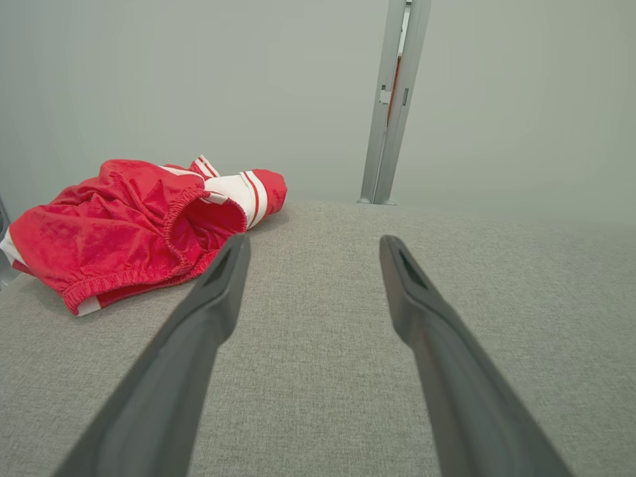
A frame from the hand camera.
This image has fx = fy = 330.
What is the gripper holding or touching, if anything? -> Nothing
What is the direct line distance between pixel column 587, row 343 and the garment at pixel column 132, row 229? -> around 40.6 cm
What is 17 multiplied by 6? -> 17 multiplied by 6 is 102.
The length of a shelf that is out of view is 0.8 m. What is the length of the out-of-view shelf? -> The shelf is 0.8 m long.
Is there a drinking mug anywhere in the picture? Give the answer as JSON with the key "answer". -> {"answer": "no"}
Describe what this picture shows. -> A piece of red fabric with white trim lies crumpled on a grey surface, in front of a pale wall with a grey metal post, with two grey gripper fingers in the foreground.
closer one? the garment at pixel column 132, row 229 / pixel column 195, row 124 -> the garment at pixel column 132, row 229
